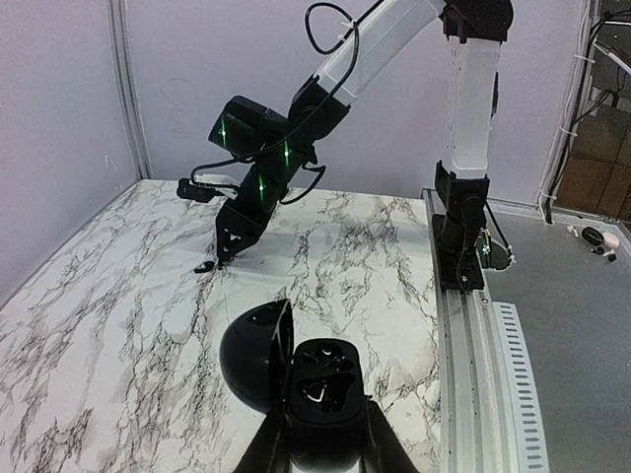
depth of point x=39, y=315 39.4 cm
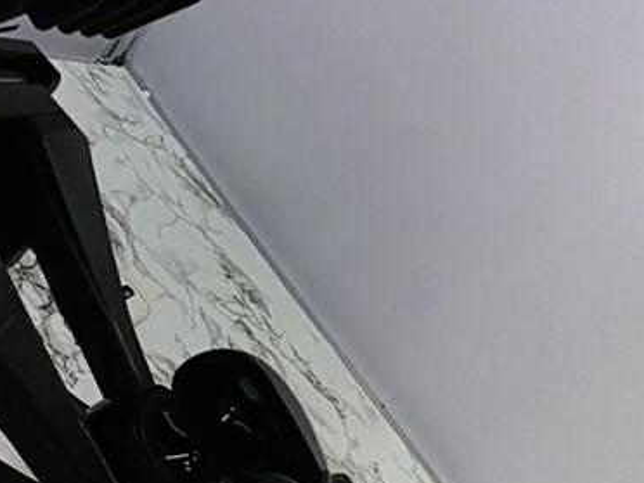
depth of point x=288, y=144 76.2 cm
